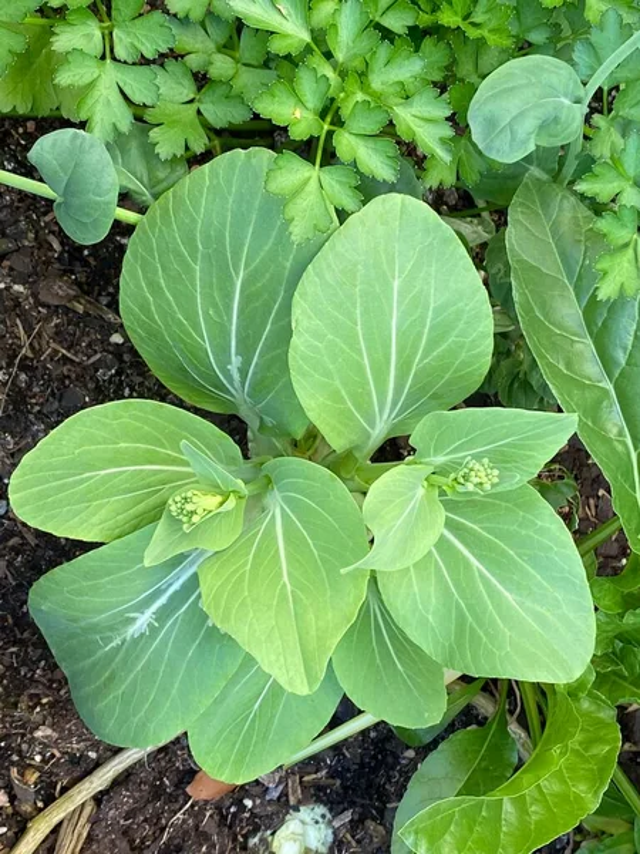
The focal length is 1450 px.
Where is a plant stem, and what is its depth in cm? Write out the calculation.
Position in the image: (531, 710)
Edge pixels: (525, 682), (536, 746)
Span in the image = √((536 − 525)² + (746 − 682)²) = 65 px
Physical span ≈ 3.5 cm
Distance from the camera = focal length × physical span / span in the image = 1450 × 3.5 / 65 = 78.1 cm
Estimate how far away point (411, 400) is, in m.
0.650
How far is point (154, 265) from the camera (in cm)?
62.9
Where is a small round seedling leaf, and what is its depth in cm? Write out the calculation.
Position in the image: (526, 108)
Edge pixels: (474, 135), (579, 80)
Span in the image = √((579 − 474)² + (135 − 80)²) = 119 px
Physical span ≈ 4.8 cm
Distance from the camera = focal length × physical span / span in the image = 1450 × 4.8 / 119 = 58.5 cm
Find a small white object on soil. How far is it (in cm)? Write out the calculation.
Position in the image: (305, 831)
Edge pixels: (272, 849), (330, 819)
Span in the image = √((330 − 272)² + (849 − 819)²) = 65 px
Physical span ≈ 3.6 cm
Distance from the camera = focal length × physical span / span in the image = 1450 × 3.6 / 65 = 80.3 cm
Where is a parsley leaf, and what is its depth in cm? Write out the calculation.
Position in the image: (107, 91)
Edge pixels: (60, 67), (151, 104)
Span in the image = √((151 − 60)² + (104 − 67)²) = 98 px
Physical span ≈ 4.2 cm
Distance from the camera = focal length × physical span / span in the image = 1450 × 4.2 / 98 = 62.1 cm
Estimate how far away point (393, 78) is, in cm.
59.8
